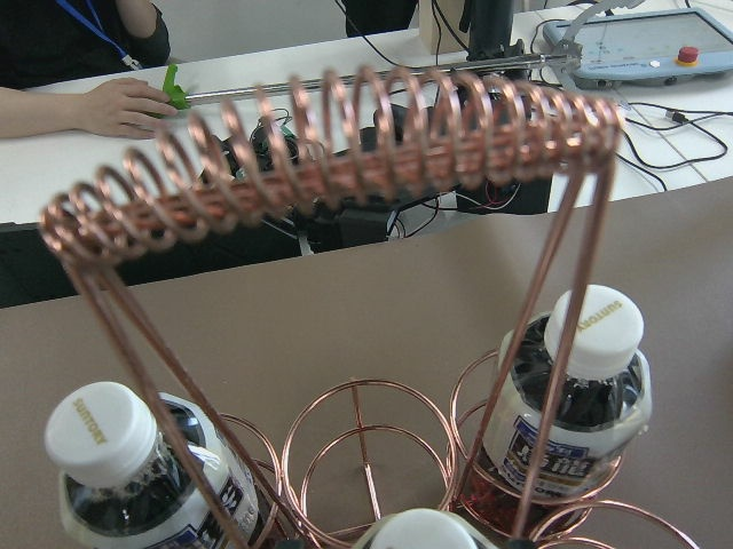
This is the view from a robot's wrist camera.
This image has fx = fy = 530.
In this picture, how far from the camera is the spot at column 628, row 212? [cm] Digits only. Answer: 52.6
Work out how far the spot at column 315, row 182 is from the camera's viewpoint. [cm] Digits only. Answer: 7.9
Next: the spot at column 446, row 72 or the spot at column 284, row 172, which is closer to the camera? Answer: spot at column 284, row 172
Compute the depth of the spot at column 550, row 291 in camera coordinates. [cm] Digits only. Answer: 46.7
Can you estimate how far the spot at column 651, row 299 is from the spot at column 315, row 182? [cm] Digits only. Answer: 45.3
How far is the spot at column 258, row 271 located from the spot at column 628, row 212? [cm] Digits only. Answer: 36.7
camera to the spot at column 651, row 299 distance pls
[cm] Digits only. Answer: 45.5
